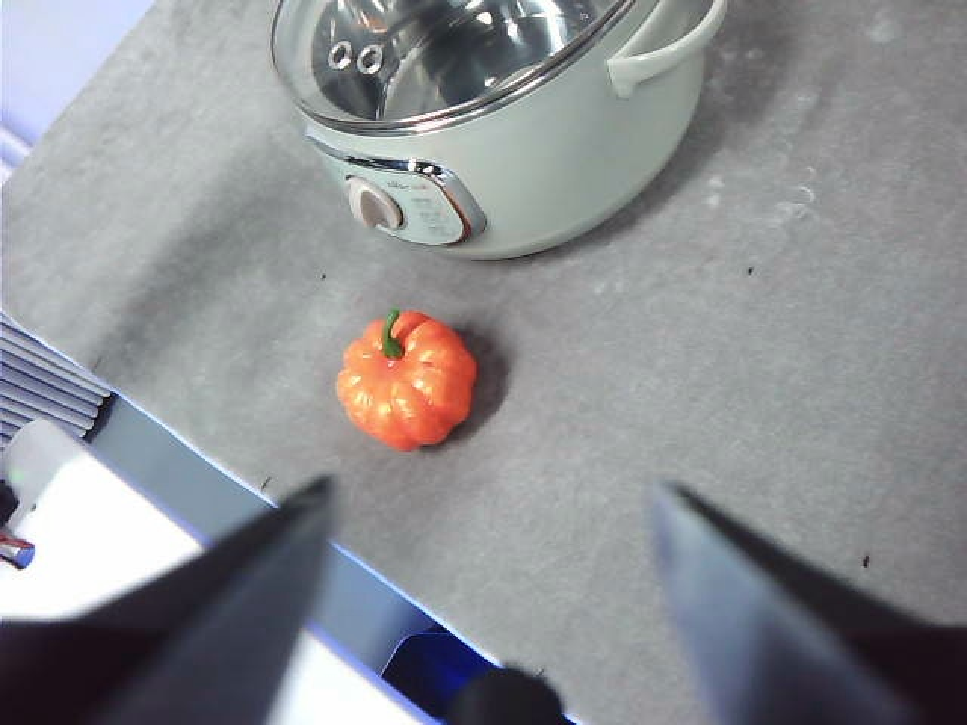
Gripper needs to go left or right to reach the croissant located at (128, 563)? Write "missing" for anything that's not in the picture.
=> missing
Robot, how far are your fingertips from the pumpkin? Write "missing" for anything that's not in the picture.
=> 254mm
